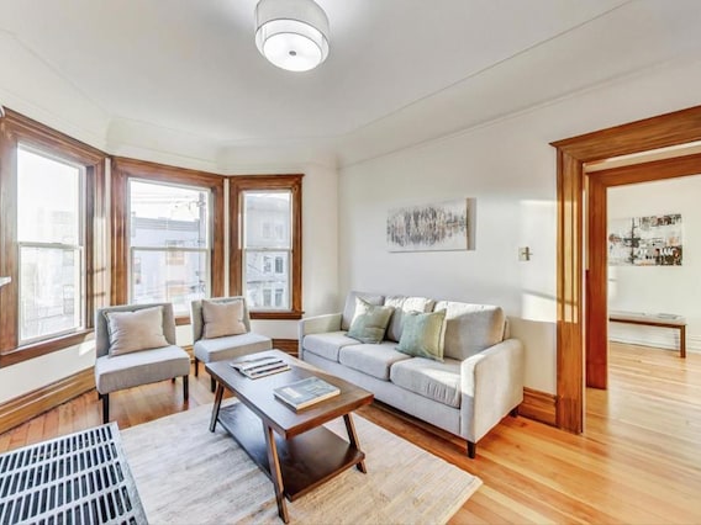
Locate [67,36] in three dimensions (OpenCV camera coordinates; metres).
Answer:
(-1.87, -1.50, 2.18)

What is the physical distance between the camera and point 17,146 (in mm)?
2649

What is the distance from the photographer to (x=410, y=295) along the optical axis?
3.56 meters

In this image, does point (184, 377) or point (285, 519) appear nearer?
point (285, 519)

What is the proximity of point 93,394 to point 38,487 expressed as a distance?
5.21 feet

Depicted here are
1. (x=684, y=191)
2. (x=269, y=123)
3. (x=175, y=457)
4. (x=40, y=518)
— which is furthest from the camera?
(x=684, y=191)

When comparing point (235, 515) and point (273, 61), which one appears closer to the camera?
point (235, 515)

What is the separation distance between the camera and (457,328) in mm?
2699

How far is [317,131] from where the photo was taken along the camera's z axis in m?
3.80

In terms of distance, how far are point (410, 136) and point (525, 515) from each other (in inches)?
124

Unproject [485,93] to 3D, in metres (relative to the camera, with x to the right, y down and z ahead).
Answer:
(1.11, -1.39, 2.63)

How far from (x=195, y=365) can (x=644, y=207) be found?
20.7 ft

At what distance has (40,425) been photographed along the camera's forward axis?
2520mm

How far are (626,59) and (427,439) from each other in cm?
283

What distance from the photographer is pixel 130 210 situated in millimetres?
3762

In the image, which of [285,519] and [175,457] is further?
[175,457]

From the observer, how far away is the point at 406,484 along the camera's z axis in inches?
71.4

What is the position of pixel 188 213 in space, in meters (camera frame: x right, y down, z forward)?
(-2.08, -0.63, 4.19)

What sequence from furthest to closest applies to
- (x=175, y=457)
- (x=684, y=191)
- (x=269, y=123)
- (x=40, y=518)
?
1. (x=684, y=191)
2. (x=269, y=123)
3. (x=175, y=457)
4. (x=40, y=518)

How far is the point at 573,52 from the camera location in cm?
210

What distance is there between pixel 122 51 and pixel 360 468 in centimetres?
322

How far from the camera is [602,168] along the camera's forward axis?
3.05 m

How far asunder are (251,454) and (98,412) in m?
1.69
